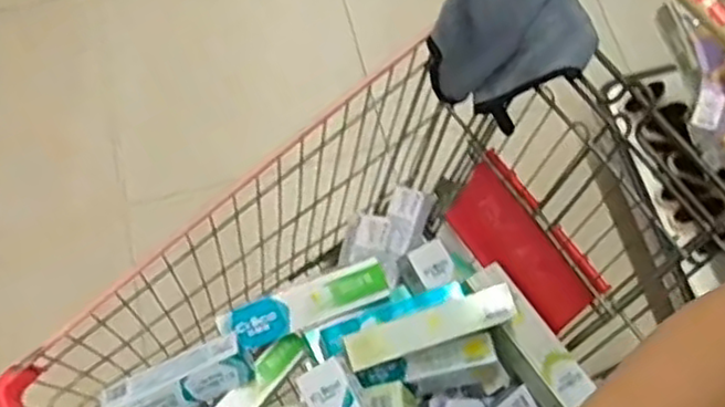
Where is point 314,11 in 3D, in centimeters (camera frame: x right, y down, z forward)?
(-11.2, -44.5, 175.8)

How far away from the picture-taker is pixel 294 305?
3.237ft

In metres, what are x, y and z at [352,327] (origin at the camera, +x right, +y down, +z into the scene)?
(-0.013, 0.153, 0.934)

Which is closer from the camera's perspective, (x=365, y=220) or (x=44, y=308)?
(x=365, y=220)

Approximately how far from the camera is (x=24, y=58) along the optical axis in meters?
1.755

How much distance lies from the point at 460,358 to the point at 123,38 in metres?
1.260

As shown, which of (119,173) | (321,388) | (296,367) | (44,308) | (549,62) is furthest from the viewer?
(119,173)

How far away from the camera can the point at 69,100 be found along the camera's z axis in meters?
1.721

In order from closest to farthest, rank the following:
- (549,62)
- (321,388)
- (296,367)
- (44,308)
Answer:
(549,62) → (321,388) → (296,367) → (44,308)

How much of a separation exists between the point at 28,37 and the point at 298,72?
0.646 metres

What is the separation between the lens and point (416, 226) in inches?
42.11

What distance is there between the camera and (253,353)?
99.9 cm

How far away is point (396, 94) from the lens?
34.88 inches

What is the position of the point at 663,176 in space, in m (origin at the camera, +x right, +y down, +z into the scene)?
(0.586, -0.053, 1.473)

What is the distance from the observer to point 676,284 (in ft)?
4.434

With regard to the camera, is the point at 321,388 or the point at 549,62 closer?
the point at 549,62

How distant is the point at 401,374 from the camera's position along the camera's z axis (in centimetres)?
92.1

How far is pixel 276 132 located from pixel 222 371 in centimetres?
82.4

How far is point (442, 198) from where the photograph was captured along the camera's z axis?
1.124m

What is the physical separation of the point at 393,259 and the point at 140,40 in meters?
1.052

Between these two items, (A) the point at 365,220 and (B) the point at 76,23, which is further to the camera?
(B) the point at 76,23

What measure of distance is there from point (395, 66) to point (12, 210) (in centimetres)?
106.3

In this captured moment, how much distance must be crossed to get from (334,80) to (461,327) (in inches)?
37.38
